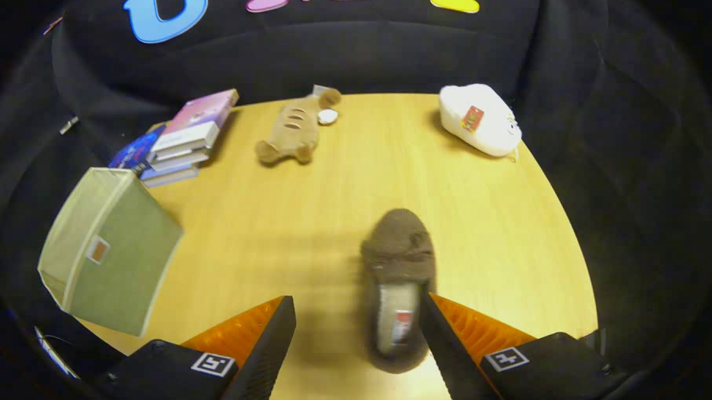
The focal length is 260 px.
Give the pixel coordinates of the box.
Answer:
(108,252)

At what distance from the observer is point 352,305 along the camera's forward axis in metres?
0.321

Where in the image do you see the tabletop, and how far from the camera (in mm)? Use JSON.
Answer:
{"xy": [290, 220], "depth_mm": 419}

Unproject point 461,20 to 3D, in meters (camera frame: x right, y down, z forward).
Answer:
(0.301, -0.596, 0.516)

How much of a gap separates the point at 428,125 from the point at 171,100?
2.867ft

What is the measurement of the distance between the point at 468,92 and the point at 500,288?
0.410 meters

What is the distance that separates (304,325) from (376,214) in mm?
224

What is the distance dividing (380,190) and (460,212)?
0.143 m

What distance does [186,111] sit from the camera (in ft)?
1.751

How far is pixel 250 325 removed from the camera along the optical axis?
0.341 ft

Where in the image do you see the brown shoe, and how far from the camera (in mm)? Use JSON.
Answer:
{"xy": [398, 284], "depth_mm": 244}

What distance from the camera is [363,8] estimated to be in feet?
1.632

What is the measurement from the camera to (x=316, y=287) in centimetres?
34.2

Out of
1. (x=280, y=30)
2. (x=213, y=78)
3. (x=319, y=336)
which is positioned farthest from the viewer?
(x=213, y=78)

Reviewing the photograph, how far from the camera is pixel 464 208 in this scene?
40.5 cm

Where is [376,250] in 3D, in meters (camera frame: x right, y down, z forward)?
(0.024, 0.068, 0.294)

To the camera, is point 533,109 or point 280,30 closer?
point 280,30

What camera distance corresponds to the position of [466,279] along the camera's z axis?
1.079 feet

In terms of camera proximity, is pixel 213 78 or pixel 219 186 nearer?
pixel 219 186

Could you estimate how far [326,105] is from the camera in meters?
0.555
